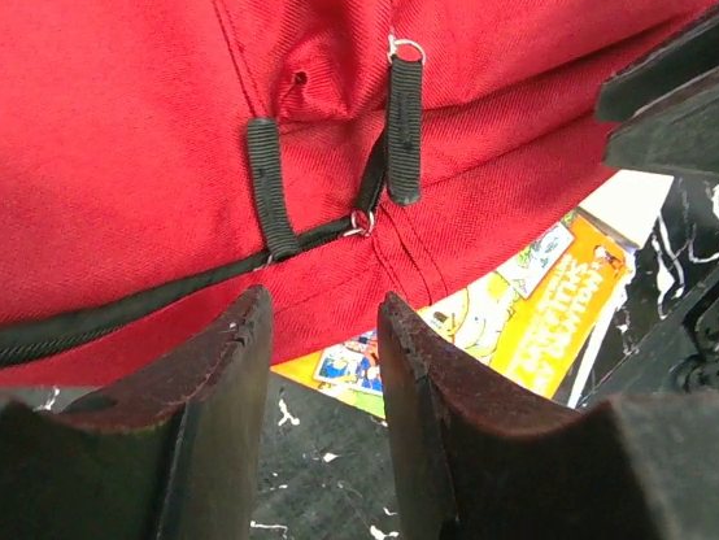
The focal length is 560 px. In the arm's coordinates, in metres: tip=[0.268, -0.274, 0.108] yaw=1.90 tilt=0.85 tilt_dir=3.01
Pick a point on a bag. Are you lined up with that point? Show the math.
Bag: pixel (51, 99)
Where the gripper would land if lowered straight down: (268, 272)
Offset right in the image: about -0.061 m
Offset up in the image: about 0.053 m
Image right, in the arm's axes = (cos(yaw), sin(yaw)) = (cos(1.90), sin(1.90)) = (-0.323, 0.946)
Image up, in the arm's axes = (-sin(yaw), cos(yaw)) = (-0.946, -0.323)
Move = offset right * image right + offset up * image up = -0.061 * (-0.323, 0.946) + 0.053 * (-0.946, -0.323) = (-0.030, -0.075) m
Goal = tip + move = (0.268, -0.274) + (-0.030, -0.075) = (0.238, -0.349) m
Length of the move = sqrt((-0.030)^2 + (-0.075)^2) = 0.081 m
Lined up (within 0.02 m)? 0.081 >= 0.02, so no
